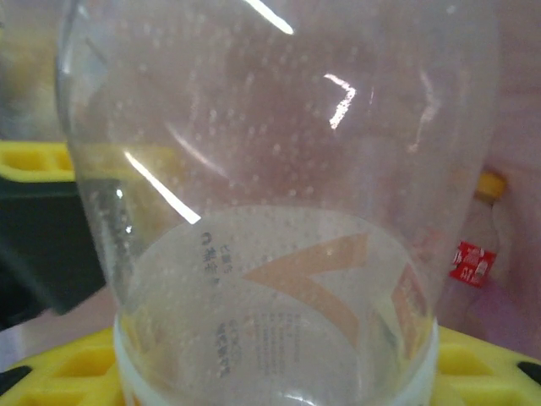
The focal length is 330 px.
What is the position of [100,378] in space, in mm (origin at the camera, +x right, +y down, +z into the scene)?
(-31, 32, 61)

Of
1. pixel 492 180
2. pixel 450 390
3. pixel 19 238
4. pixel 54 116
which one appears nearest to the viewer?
pixel 450 390

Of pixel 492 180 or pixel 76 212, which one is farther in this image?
pixel 492 180

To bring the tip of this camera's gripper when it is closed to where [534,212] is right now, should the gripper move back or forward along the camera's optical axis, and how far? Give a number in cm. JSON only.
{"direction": "forward", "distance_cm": 20.9}

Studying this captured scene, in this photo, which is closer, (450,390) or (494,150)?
(450,390)

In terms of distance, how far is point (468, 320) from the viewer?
0.940ft

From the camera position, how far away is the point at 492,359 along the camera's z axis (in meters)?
0.06

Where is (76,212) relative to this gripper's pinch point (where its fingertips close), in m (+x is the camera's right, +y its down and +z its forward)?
(-0.058, -0.032, 0.006)

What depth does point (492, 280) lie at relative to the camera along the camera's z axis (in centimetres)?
29.2

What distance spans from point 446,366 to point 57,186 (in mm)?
108

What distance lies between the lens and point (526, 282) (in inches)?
11.11

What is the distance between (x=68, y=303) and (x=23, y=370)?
0.06 m

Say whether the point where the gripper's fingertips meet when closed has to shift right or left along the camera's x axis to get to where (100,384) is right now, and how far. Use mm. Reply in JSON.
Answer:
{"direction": "left", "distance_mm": 31}

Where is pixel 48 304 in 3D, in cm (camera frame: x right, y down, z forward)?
(-7.3, 3.4, 11.1)

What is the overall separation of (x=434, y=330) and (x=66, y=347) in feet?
0.26

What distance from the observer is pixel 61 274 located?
107 millimetres

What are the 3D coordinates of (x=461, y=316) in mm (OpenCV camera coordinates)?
(169, 98, 286)

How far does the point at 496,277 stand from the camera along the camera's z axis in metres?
0.29

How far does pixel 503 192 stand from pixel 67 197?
0.33 meters

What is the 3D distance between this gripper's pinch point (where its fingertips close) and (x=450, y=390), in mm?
48

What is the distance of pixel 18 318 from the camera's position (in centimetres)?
11.6

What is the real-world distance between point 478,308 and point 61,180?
32.5 cm

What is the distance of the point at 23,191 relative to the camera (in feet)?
0.28

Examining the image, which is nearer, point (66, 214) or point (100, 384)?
point (100, 384)

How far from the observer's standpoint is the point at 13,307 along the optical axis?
0.12 meters

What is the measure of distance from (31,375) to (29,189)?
0.05 metres

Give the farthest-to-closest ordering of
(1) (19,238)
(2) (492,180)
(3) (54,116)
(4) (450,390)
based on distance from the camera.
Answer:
1. (2) (492,180)
2. (3) (54,116)
3. (1) (19,238)
4. (4) (450,390)
